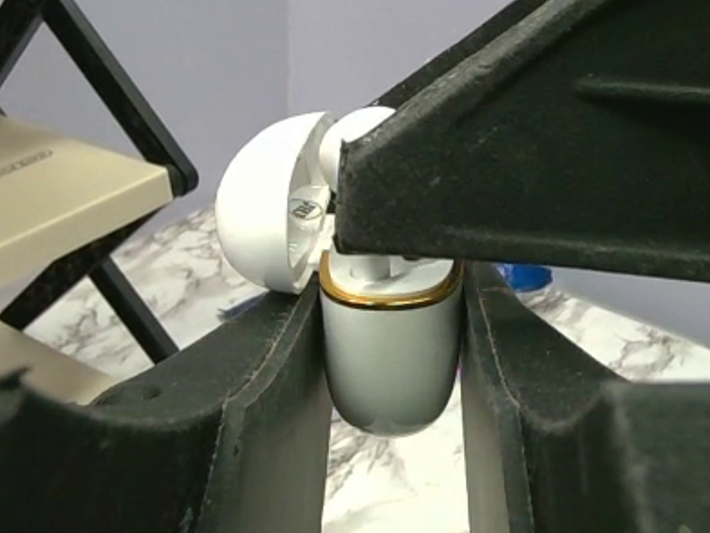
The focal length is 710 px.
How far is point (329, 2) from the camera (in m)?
0.858
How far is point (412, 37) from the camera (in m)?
0.808
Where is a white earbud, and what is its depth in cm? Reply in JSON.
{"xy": [394, 309], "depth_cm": 10.1}
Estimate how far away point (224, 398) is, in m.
0.073
